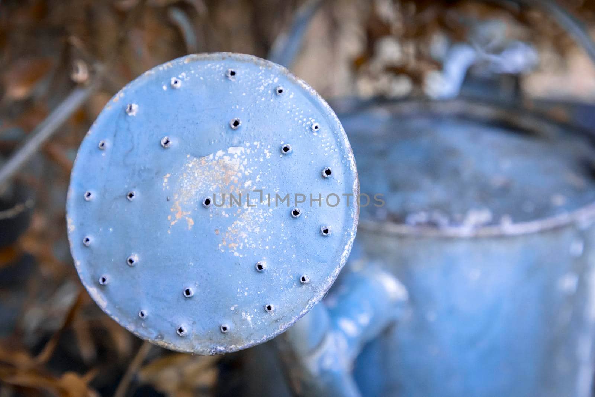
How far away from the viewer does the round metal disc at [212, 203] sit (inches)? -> around 11.1 inches
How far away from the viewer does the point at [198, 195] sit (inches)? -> around 11.1 inches
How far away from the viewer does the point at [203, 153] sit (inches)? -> around 11.2 inches
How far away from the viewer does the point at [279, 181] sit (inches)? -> around 11.1 inches
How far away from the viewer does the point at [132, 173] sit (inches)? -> around 11.2 inches
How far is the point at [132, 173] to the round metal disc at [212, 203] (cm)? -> around 3.2 centimeters
